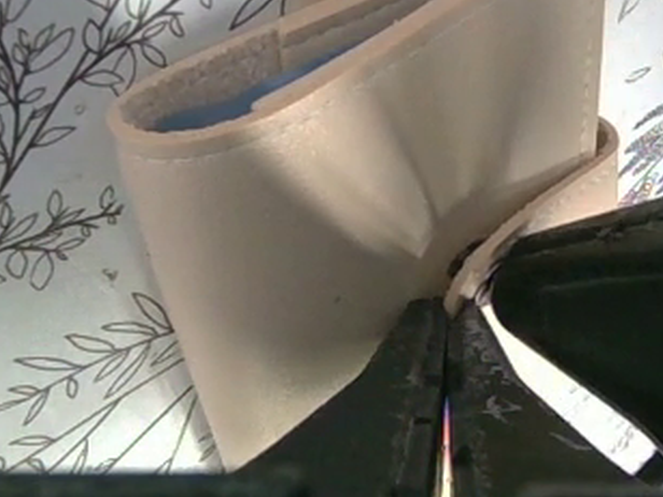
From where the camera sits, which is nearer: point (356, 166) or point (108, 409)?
point (356, 166)

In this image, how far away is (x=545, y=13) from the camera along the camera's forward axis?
12.4cm

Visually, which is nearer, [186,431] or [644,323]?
[644,323]

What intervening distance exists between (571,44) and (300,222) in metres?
0.049

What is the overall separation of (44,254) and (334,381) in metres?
0.044

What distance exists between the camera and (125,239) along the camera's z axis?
0.400ft

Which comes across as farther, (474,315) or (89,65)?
(474,315)

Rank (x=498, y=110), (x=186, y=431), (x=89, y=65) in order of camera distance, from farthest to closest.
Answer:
1. (x=186, y=431)
2. (x=498, y=110)
3. (x=89, y=65)

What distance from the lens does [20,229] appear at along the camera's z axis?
11.2cm

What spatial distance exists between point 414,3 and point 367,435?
0.198 ft

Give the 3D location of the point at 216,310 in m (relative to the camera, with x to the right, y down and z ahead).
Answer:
(-0.014, 0.008, 0.121)

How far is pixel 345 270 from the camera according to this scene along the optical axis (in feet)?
0.407

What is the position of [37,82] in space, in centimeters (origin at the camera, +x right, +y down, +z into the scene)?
(-3.1, -1.8, 10.2)

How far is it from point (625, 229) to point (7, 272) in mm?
78

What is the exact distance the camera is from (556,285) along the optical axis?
128 millimetres

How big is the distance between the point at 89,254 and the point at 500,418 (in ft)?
0.185

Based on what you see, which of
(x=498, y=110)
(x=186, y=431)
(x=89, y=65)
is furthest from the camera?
(x=186, y=431)

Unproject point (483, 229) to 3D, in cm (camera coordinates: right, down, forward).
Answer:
(2.4, -0.3, 14.0)

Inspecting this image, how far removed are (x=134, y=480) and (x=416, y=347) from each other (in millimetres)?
83

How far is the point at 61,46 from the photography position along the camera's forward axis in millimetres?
102

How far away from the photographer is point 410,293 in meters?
0.137

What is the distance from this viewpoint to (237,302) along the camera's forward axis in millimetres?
119

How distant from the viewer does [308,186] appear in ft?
0.365
